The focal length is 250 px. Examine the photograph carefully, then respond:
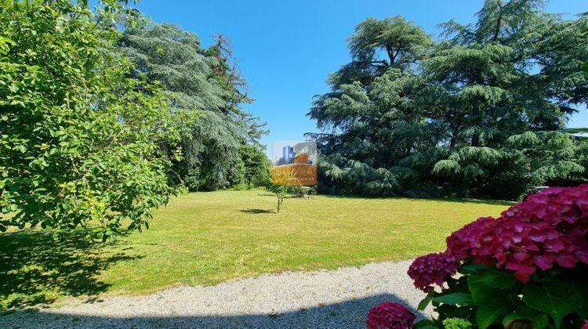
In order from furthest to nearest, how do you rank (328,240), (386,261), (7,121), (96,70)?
(328,240) → (386,261) → (96,70) → (7,121)

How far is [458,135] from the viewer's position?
1341 cm

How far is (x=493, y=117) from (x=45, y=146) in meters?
17.0

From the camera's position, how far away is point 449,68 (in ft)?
46.3

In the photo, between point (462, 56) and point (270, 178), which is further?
point (462, 56)

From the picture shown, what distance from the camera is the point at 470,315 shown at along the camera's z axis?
43.4 inches

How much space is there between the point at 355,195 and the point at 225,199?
7926 mm

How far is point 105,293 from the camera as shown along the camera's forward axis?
302 centimetres

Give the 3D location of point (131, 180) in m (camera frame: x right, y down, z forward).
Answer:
(-1.62, 0.16, 2.52)

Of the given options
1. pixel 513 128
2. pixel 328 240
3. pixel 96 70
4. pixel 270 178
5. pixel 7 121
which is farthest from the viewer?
pixel 513 128

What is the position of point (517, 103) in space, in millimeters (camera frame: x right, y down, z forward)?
(11084, -3019, 12555)

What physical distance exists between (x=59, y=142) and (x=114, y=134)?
1.84 ft

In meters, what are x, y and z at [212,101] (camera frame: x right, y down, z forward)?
(-5.27, -4.10, 16.41)

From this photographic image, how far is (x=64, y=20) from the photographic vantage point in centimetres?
249

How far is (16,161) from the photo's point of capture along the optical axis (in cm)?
242

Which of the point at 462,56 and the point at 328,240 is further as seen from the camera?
the point at 462,56

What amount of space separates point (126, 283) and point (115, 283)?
0.14 m

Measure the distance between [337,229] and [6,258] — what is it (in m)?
6.11

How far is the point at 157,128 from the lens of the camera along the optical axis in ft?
11.7

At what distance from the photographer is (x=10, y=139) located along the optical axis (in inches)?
82.0

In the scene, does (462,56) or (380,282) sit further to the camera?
(462,56)

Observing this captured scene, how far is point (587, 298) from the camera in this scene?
2.76 ft

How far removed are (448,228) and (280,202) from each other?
16.7ft
